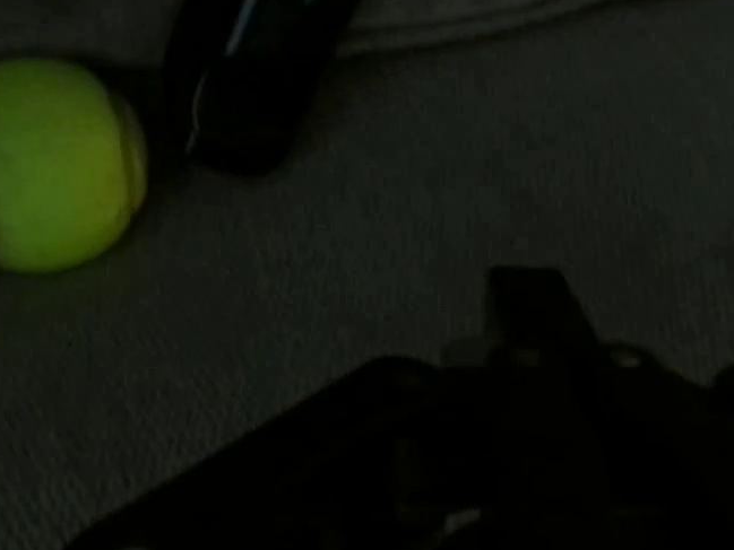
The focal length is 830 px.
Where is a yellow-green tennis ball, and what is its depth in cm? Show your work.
Position in the image: (32, 164)
Opposite edges: (32, 58), (32, 273)
Size in the image = 273 - 58 = 215 px
Real size ~ 6.1 cm
Depth = focal length * real size / size in the image = 830 * 6.1 / 215 = 23.5 cm
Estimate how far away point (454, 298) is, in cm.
24.2
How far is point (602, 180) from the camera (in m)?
0.27
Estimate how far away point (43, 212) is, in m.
0.23
